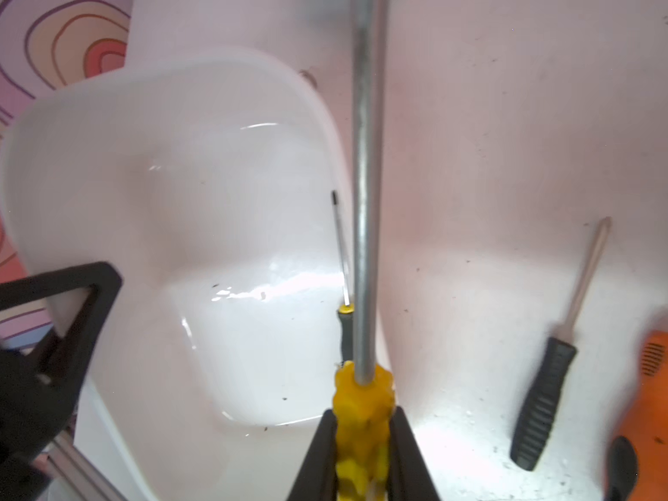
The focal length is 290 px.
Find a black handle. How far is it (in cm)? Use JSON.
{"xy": [537, 414], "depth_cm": 16.7}
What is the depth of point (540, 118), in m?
0.188
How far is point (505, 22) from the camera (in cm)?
19.9
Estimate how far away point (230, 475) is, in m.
0.202
